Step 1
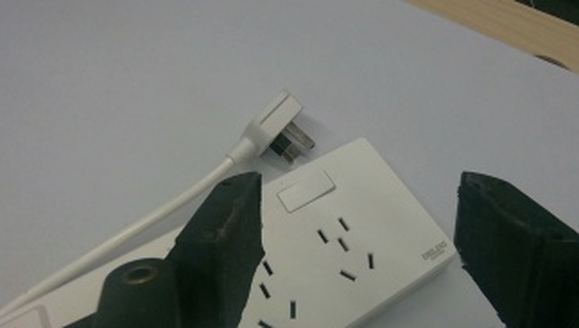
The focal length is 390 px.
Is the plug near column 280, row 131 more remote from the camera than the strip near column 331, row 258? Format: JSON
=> {"result": true}
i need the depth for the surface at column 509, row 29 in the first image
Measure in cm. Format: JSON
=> {"result_cm": 33.2}
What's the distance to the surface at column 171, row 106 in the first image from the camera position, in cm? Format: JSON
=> {"result_cm": 27.9}
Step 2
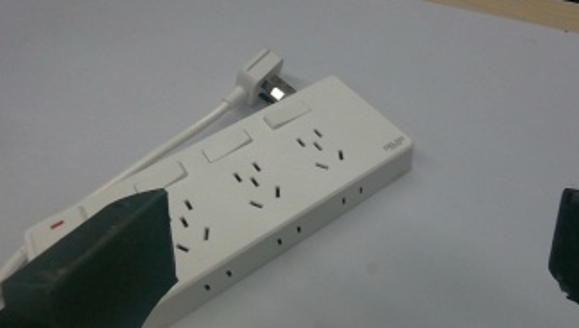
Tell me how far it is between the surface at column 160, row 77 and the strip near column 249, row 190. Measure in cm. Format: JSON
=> {"result_cm": 17.5}
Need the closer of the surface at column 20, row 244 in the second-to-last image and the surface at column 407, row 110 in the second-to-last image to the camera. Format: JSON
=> {"result": "surface at column 20, row 244 in the second-to-last image"}
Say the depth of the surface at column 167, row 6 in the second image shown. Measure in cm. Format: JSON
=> {"result_cm": 42.7}
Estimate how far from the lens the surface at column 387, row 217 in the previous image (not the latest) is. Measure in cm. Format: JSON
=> {"result_cm": 19.9}
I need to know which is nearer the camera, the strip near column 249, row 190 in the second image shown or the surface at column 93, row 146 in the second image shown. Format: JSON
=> {"result": "strip near column 249, row 190 in the second image shown"}
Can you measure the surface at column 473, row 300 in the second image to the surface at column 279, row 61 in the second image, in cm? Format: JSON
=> {"result_cm": 20.2}
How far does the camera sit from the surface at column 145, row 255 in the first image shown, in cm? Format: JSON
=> {"result_cm": 19.4}
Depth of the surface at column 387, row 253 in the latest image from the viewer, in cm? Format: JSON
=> {"result_cm": 21.2}
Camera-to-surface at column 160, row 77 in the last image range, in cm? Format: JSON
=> {"result_cm": 34.6}
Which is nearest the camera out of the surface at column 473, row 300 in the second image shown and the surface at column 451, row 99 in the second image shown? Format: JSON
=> {"result": "surface at column 473, row 300 in the second image shown"}
